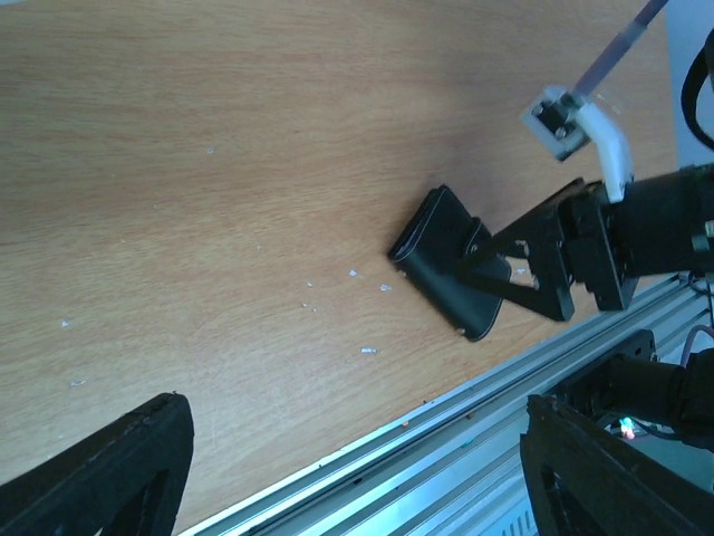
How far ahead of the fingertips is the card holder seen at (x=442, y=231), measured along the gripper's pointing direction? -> 224 mm
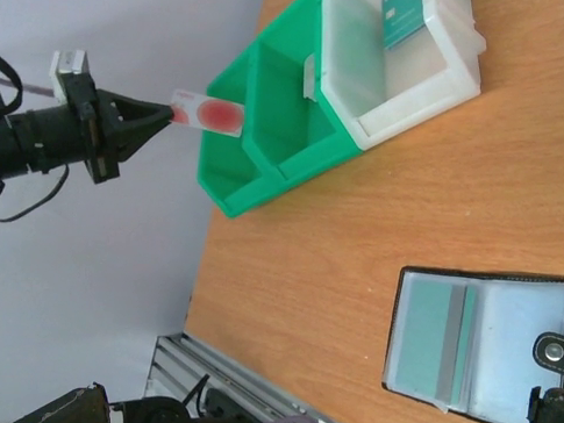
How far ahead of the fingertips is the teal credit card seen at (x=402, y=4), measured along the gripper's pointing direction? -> 424 mm
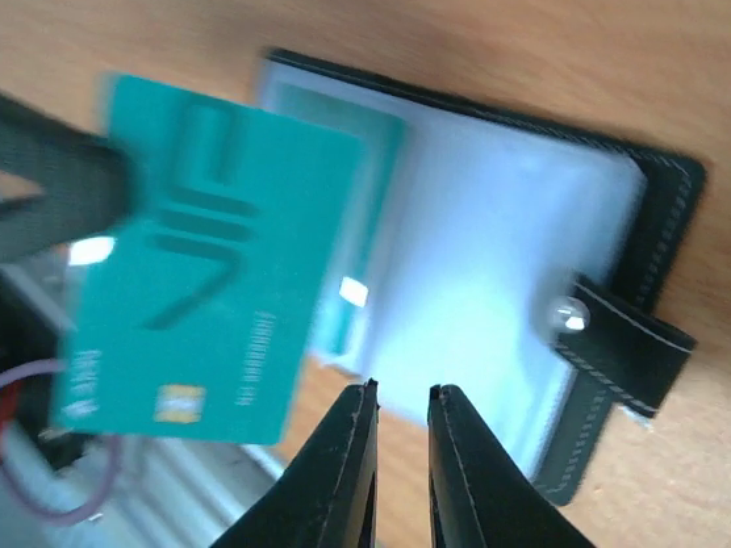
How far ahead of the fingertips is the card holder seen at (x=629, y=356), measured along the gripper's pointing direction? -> 25 mm
